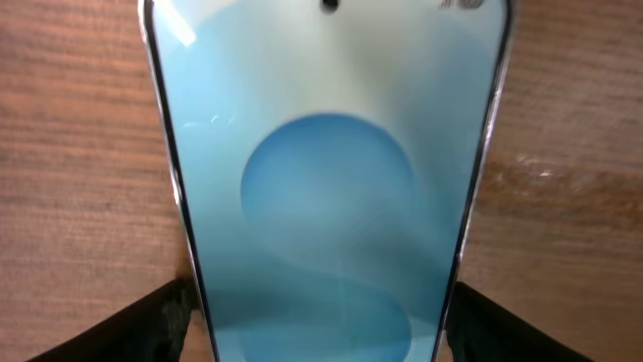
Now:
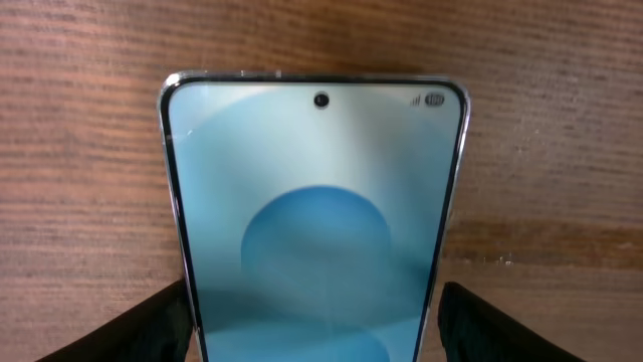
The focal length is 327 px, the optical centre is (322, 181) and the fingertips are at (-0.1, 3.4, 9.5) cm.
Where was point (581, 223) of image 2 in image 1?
[623, 174]
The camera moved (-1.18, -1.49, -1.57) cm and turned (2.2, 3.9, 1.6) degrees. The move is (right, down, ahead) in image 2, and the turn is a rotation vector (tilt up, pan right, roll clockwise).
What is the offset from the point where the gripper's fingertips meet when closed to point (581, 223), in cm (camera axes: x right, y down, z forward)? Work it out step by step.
In image 1: (623, 174)
Lens distortion: small
Without the rotation = (623, 174) rotated by (-2.2, -3.9, -1.6) degrees = (584, 179)
Parallax in y = 179 - 223 = -44 px
Pixels from centre = 179 - 181 = -2 px
Depth = (focal length * move down - pixels from centre * move ahead) / parallax = (327 * (-1.49) - (-2) * (-1.57)) / (-44) = (-487.23 - 3.14) / (-44) = -490.37 / (-44) = 11.1 cm
Right of the camera = (x - centre x) * depth / focal length = (581 - 322) * 11.1 / 327 = 8.8 cm
Down from the camera = (y - centre y) * depth / focal length = (223 - 181) * 11.1 / 327 = 1.4 cm
Offset = (right, down, depth) - fingertips = (8.8, 1.4, 11.1) - (-0.1, 3.4, 9.5) = (8.9, -2.0, 1.6) cm
Is that point where the fingertips would close? no
